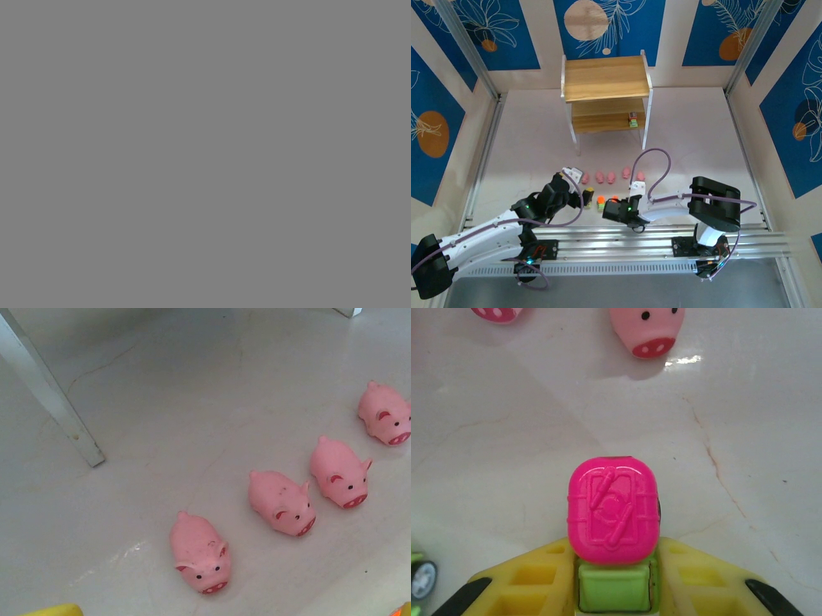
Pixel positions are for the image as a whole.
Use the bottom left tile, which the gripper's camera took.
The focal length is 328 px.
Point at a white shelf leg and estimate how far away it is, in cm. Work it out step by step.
Pixel: (43, 386)
Opposite edges: (27, 387), (48, 370)
Apparent size = sqrt((48 - 27)^2 + (387 - 370)^2) = 27 px
Actual size ≈ 1.6 cm
Depth = focal length * actual size / apparent size = 328 * 1.6 / 27 = 19.4 cm
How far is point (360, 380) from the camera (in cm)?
28.0
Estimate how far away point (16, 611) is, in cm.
20.2
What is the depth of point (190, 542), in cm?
19.0
